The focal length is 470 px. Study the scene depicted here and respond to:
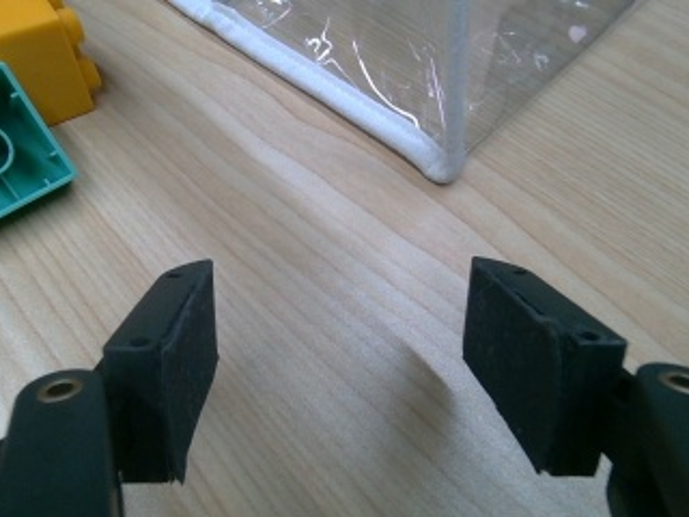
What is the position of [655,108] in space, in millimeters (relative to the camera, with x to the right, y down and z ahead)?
(115, -56, 185)

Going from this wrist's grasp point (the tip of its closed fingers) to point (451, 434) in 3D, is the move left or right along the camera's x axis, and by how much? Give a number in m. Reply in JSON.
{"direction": "right", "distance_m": 0.026}

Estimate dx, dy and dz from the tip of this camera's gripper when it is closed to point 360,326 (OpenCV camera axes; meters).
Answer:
(0.005, 0.011, 0.008)

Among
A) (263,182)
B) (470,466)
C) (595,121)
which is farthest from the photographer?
(595,121)

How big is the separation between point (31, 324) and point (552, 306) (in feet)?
0.372

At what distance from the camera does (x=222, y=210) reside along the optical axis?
13.3 cm

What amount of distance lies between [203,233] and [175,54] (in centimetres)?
7.8

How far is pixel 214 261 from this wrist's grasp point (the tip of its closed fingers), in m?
0.036

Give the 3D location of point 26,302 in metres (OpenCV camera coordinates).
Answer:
(-0.079, 0.011, 0.110)

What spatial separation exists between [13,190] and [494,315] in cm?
12.1

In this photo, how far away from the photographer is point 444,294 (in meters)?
0.130

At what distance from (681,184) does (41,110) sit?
20.6 centimetres

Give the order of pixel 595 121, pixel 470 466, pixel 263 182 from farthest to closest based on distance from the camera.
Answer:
1. pixel 595 121
2. pixel 263 182
3. pixel 470 466

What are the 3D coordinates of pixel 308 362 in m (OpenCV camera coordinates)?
(-0.009, 0.026, 0.114)

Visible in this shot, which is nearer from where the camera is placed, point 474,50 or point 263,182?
point 263,182

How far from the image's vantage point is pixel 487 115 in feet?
0.548

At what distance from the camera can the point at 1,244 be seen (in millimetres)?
116

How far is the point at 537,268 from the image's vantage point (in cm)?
13.9

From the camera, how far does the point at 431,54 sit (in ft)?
0.593

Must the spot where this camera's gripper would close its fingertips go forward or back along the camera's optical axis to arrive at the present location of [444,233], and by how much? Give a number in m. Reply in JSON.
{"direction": "forward", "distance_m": 0.028}

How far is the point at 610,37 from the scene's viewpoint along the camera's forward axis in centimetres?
20.5

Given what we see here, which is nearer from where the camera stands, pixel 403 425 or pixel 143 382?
pixel 143 382

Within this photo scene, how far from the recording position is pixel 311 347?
0.381 feet

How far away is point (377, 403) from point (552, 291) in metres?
0.050

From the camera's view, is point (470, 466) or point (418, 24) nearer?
point (470, 466)

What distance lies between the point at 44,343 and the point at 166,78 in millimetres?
98

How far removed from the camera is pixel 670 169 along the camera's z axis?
0.553 ft
